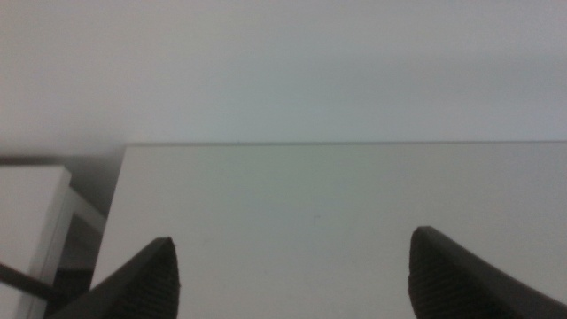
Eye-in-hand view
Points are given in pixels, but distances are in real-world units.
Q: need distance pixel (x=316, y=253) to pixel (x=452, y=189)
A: roughly 22.1 cm
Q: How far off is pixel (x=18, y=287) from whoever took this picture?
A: roughly 49.7 cm
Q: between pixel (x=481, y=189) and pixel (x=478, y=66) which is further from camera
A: pixel (x=481, y=189)
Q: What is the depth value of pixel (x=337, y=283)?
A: roughly 49.2 cm
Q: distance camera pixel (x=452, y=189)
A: roughly 57.3 cm
